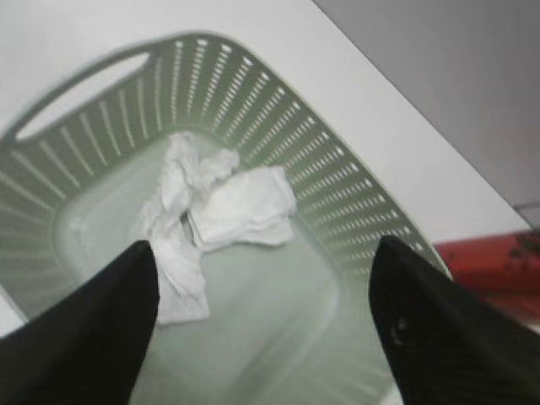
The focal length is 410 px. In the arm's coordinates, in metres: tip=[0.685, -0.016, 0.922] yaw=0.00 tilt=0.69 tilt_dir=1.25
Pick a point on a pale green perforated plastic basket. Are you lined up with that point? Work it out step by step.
Pale green perforated plastic basket: pixel (288, 337)
Spot straight below the gripper: (191, 278)
Error right in the picture: about 0.079 m
Error up in the picture: about -0.047 m
Picture right, in the arm's axes = (cos(yaw), sin(yaw)) = (cos(0.00), sin(0.00)) = (1.000, 0.000)
Picture up, in the arm's axes = (-sin(yaw), cos(yaw)) = (0.000, 1.000)
Move = error right * picture right + error up * picture up = 0.079 * (1.000, 0.000) + (-0.047) * (0.000, 1.000) = (0.079, -0.047) m
Goal = tip + move = (0.685, -0.016) + (0.079, -0.047) = (0.764, -0.063) m
Length of the move = sqrt(0.079^2 + (-0.047)^2) = 0.092 m
Lined up (within 0.02 m)? 0.092 >= 0.02, so no
